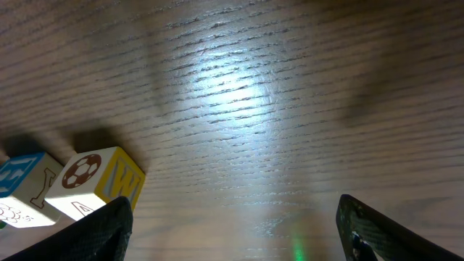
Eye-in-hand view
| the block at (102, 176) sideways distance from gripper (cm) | 6.1 to the left |
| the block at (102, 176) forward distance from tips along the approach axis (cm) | 2.0 |
